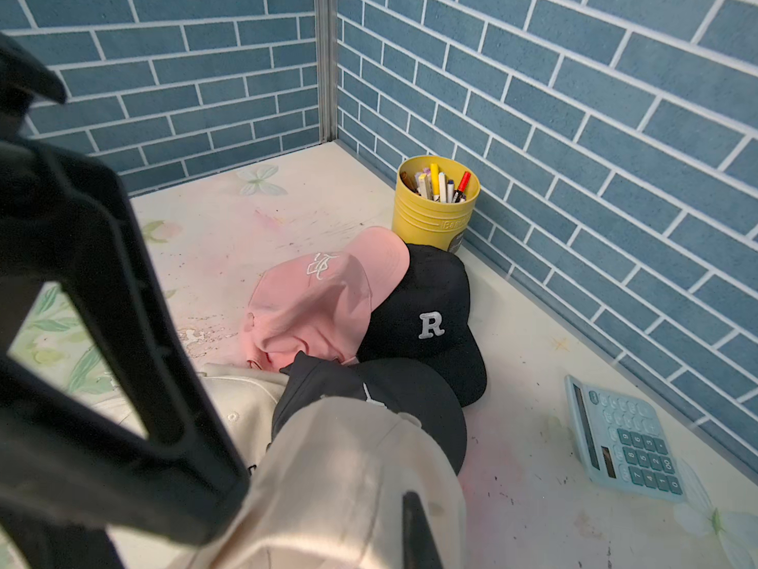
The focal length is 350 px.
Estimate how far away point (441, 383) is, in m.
0.429
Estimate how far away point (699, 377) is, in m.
0.474
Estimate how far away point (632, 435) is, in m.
0.441
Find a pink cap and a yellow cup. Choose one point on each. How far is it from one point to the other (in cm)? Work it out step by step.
Pink cap: pixel (317, 296), depth ≈ 38.9 cm
Yellow cup: pixel (427, 222), depth ≈ 47.4 cm
Gap in the image plane ≈ 16.5 cm
Depth gap = 47.4 - 38.9 = 8.5 cm
Distance = sqrt(gap in the image plane^2 + depth gap^2) = sqrt(16.5^2 + 8.5^2) = 18.6 cm
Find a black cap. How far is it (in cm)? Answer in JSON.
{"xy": [420, 329], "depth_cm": 43.6}
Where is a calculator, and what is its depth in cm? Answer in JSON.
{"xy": [622, 442], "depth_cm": 43.1}
